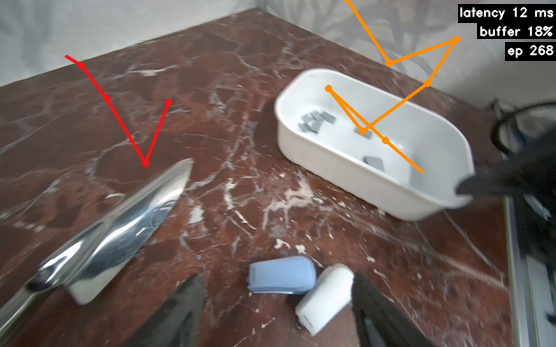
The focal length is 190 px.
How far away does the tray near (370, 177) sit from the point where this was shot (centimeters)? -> 22.0
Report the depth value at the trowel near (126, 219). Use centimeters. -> 19.6
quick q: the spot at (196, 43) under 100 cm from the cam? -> yes
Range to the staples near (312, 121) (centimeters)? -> 33.4
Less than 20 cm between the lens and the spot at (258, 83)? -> no
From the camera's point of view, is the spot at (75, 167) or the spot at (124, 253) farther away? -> spot at (75, 167)
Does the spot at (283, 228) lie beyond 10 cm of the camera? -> yes
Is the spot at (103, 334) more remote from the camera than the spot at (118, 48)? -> no
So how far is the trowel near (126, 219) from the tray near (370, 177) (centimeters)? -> 26.1
